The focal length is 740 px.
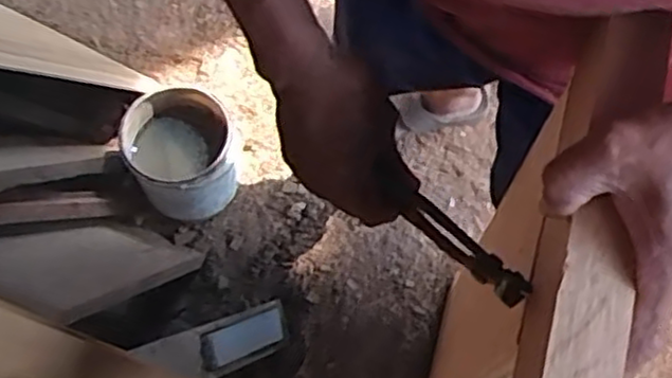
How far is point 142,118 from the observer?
1.23 m

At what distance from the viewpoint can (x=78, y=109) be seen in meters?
1.48

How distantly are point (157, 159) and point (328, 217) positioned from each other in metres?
0.31

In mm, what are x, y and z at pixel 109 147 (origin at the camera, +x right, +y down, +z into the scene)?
(-392, -73, 1283)

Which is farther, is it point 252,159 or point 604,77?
point 252,159

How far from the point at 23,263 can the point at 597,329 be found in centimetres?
81.5

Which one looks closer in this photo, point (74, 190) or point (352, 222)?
point (74, 190)

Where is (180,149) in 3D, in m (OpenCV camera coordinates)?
(-0.263, -0.068, 1.250)

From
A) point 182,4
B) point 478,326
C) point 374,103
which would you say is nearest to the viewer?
point 374,103

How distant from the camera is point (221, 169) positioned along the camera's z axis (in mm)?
1207

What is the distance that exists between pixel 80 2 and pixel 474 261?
124.6 centimetres

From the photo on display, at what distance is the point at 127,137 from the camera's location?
48.14 inches

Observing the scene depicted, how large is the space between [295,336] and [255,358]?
8.7 centimetres

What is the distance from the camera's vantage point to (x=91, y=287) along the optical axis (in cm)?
106.0

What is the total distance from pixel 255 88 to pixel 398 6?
2.684 feet

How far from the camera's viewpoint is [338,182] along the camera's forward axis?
52.8 centimetres

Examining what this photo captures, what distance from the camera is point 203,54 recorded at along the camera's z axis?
1.44m

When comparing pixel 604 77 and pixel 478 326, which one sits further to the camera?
pixel 478 326

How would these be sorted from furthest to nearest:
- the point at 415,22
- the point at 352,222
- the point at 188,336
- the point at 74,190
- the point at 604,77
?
1. the point at 352,222
2. the point at 74,190
3. the point at 188,336
4. the point at 415,22
5. the point at 604,77

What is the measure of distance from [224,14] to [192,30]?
8.0 cm

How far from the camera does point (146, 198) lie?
128.8 cm

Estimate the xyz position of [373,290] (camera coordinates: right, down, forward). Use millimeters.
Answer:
(63, 171, 1257)

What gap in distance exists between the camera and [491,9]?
48.4 cm
